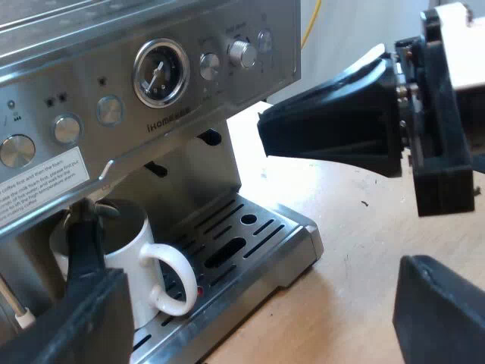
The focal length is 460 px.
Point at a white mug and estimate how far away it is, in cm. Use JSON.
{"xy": [132, 250], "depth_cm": 37.4}
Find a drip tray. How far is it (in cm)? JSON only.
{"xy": [246, 250], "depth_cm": 49.2}
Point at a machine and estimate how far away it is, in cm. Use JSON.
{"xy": [120, 91], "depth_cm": 28.9}
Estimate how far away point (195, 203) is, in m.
0.54
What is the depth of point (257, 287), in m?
0.47
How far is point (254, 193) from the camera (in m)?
0.58
